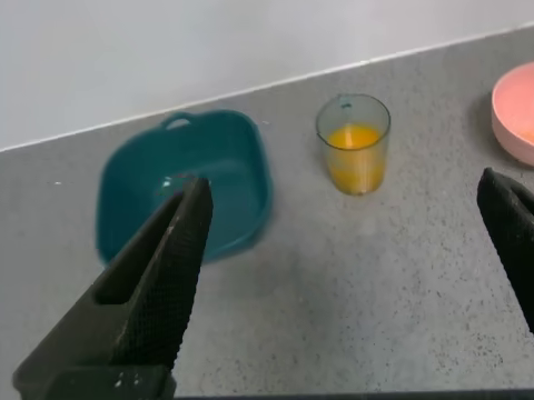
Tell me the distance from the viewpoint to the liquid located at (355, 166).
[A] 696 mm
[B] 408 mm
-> [B]
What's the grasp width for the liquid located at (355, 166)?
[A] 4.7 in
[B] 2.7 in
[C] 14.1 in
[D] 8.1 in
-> [B]
